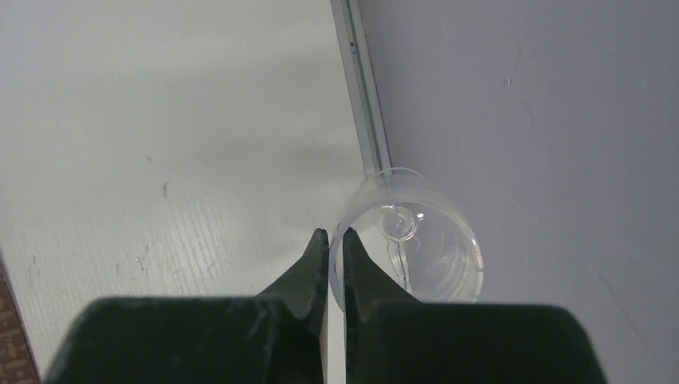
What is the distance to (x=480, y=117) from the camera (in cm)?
21.9

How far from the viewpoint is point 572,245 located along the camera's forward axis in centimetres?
17.6

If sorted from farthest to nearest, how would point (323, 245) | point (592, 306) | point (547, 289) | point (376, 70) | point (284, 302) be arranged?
1. point (376, 70)
2. point (547, 289)
3. point (592, 306)
4. point (323, 245)
5. point (284, 302)

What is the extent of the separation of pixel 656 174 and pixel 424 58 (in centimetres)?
17.2

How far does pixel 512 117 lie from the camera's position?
19.4cm

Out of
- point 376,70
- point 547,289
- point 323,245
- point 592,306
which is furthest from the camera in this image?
point 376,70

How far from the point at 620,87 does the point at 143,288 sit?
0.318 metres

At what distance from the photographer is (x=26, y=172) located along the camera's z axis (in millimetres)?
246

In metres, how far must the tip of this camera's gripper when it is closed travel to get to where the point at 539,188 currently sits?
0.119

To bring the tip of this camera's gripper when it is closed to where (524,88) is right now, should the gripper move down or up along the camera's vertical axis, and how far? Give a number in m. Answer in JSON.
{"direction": "up", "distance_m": 0.074}

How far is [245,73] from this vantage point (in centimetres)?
28.4

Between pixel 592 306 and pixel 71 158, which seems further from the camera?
pixel 71 158

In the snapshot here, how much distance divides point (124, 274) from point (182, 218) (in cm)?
5.9

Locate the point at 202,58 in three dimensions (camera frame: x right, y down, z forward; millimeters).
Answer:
(-110, -110, 275)

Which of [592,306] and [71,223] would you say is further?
[71,223]

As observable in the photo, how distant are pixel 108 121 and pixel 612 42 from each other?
0.308 metres

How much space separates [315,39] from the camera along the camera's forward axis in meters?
0.298

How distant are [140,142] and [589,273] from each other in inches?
11.98

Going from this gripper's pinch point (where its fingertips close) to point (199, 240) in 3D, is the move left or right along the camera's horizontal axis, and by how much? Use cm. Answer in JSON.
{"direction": "left", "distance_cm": 11.2}

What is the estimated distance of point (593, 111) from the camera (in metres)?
0.149

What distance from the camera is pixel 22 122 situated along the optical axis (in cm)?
24.5

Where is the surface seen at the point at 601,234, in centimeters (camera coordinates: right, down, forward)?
(12.2, 1.9, 15.9)

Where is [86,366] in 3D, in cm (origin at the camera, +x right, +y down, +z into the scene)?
(-2.2, 1.5, 3.0)

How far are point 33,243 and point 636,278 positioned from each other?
0.365 metres

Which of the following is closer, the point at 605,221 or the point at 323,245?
the point at 323,245

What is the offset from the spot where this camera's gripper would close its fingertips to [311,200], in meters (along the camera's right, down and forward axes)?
(-0.023, -0.013, 0.151)

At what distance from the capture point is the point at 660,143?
12.8 centimetres
